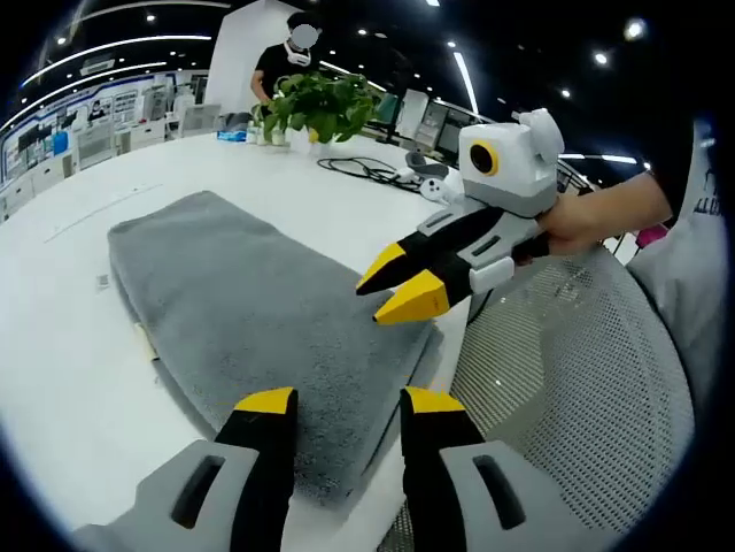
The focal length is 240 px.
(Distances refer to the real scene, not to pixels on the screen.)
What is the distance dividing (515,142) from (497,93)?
6.231m

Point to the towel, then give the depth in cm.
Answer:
[253,311], 17.4 cm

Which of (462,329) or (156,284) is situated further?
(462,329)

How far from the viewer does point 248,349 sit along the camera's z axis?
0.486ft

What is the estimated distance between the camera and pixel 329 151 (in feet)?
2.517

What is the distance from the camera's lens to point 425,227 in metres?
0.198

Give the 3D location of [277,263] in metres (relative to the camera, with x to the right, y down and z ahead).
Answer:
(-0.078, -0.015, 0.223)

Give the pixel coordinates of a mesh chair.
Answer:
(574, 391)

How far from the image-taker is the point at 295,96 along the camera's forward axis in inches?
21.30

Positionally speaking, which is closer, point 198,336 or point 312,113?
point 198,336

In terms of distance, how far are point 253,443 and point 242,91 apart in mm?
3437

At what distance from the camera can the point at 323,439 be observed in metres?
0.115

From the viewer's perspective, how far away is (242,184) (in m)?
0.398

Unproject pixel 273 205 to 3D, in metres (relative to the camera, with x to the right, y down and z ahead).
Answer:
(-0.135, -0.117, 0.356)

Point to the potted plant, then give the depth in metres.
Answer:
(310, 102), 0.548 metres

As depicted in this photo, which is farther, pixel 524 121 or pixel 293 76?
pixel 293 76

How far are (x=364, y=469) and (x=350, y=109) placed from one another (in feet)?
2.469

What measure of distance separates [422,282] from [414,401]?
0.262ft

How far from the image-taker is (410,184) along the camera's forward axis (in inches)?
24.92

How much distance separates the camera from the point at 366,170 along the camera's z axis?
0.632m
